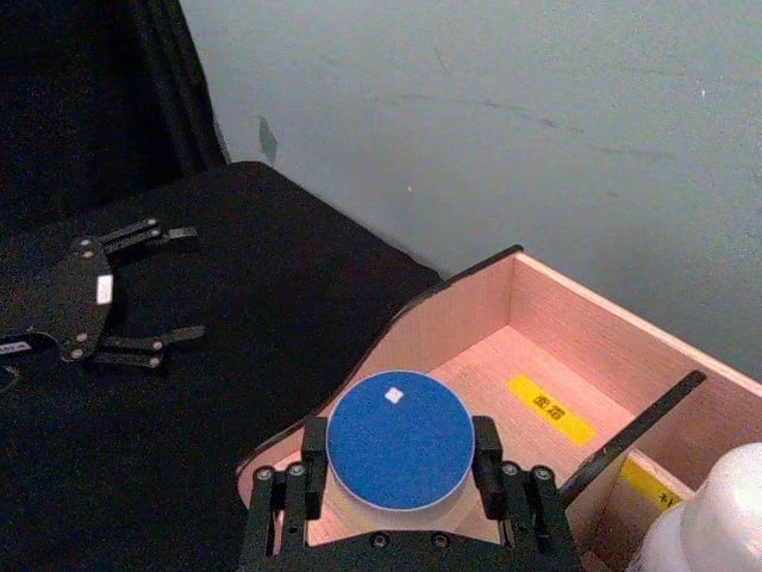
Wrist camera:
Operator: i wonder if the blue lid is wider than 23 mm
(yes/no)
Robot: Yes.
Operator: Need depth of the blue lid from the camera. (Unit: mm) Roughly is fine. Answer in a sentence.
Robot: The blue lid appears at a camera distance of 148 mm.
